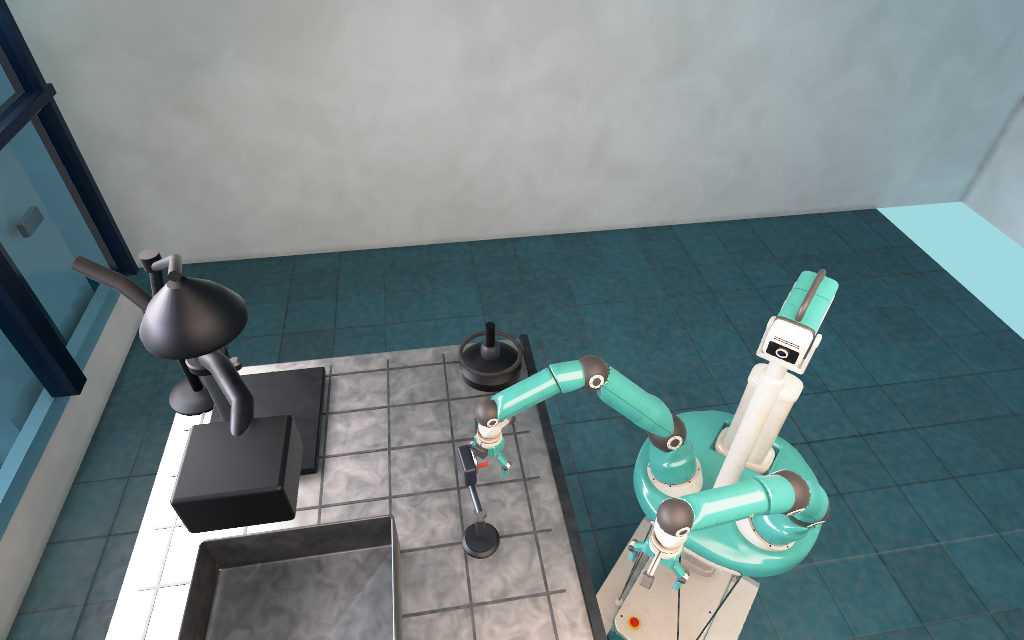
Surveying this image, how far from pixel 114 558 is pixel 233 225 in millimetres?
2142

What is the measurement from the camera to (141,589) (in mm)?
1633

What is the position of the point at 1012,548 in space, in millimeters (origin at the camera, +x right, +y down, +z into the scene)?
(2202, 1005, 2671)

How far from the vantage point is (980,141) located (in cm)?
448.6

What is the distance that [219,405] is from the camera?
1791 mm

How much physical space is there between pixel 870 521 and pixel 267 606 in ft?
8.381

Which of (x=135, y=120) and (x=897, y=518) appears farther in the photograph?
(x=135, y=120)

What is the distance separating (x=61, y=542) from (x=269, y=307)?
161.4 cm

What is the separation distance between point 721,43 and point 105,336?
153.22 inches

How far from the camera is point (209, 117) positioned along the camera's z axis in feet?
11.424

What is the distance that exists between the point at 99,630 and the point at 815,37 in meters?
4.766

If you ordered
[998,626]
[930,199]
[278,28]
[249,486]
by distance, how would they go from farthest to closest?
[930,199] → [278,28] → [998,626] → [249,486]

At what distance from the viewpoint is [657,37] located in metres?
3.591

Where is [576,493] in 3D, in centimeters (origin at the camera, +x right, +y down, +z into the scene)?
(30.2, 81.1, 284.0)

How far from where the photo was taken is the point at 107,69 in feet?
10.606

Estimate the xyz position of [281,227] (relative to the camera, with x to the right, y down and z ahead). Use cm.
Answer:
(-152.9, -61.3, 402.7)

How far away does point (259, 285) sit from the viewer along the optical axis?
3936 mm

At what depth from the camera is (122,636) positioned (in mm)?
1549

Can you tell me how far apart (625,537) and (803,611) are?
29.41 inches

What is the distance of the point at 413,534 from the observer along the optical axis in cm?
176.8

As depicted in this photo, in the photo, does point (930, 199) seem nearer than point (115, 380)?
No

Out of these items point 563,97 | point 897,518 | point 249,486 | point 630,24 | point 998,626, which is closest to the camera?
point 249,486
